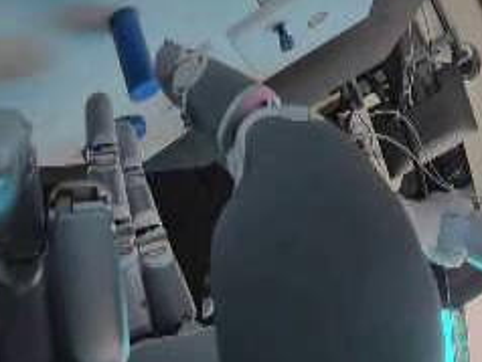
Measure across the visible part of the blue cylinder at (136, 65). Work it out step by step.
Actual span ≈ 4.3 cm
Edges: (120, 8), (146, 98)
Span in the image = √((146 − 120)² + (98 − 8)²) = 94 px
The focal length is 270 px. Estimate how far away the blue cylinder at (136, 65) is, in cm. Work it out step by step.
Depth = focal length × actual span ÷ span in the image = 270 × 4.3 ÷ 94 = 12.4 cm
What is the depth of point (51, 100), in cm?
17.4
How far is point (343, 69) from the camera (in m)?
0.498
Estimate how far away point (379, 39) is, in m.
0.426
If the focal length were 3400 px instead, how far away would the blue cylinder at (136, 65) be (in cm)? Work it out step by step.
Depth = focal length × actual span ÷ span in the image = 3400 × 4.3 ÷ 94 = 155.5 cm
